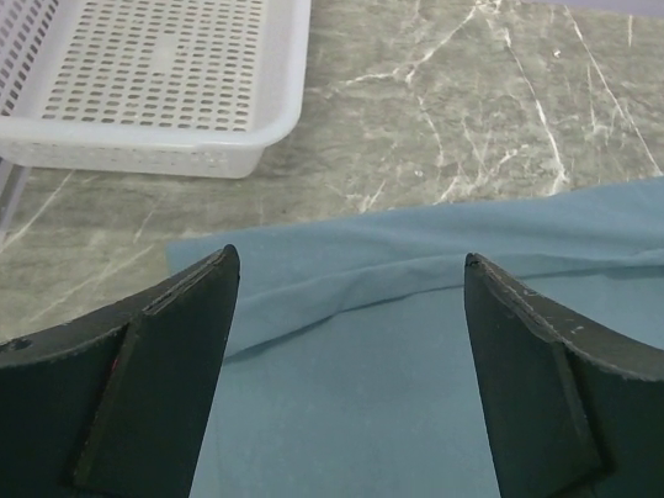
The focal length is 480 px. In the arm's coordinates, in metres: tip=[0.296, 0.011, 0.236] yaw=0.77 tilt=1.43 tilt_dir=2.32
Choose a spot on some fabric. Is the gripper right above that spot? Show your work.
Fabric: at (348, 393)
Going straight down, the gripper lands at: (311, 393)
Error right in the image ≈ 0.026 m
Error up in the image ≈ 0.001 m
Image right, in the arm's axes = (cos(yaw), sin(yaw)) = (cos(0.77), sin(0.77)) = (0.718, 0.696)
Image up, in the arm's axes = (-sin(yaw), cos(yaw)) = (-0.696, 0.718)
Move = error right × image right + error up × image up = 0.026 × (0.718, 0.696) + 0.001 × (-0.696, 0.718) = (0.018, 0.019) m
New position = tip + move = (0.296, 0.011) + (0.018, 0.019) = (0.314, 0.030) m
Length of the move = √(0.018² + 0.019²) = 0.026 m
Lined up (within 0.02 m)? 0.026 ≥ 0.02, so no
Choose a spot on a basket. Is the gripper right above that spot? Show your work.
Basket: at (142, 30)
Going straight down, the gripper lands at: (311, 393)
Error right in the image ≈ -0.192 m
Error up in the image ≈ 0.324 m
Image right, in the arm's axes = (cos(yaw), sin(yaw)) = (cos(0.77), sin(0.77)) = (0.718, 0.696)
Image up, in the arm's axes = (-sin(yaw), cos(yaw)) = (-0.696, 0.718)
Move = error right × image right + error up × image up = -0.192 × (0.718, 0.696) + 0.324 × (-0.696, 0.718) = (-0.363, 0.099) m
New position = tip + move = (0.296, 0.011) + (-0.363, 0.099) = (-0.067, 0.110) m
Length of the move = √((-0.363)² + 0.099²) = 0.376 m
Lined up (within 0.02 m)? 0.376 ≥ 0.02, so no
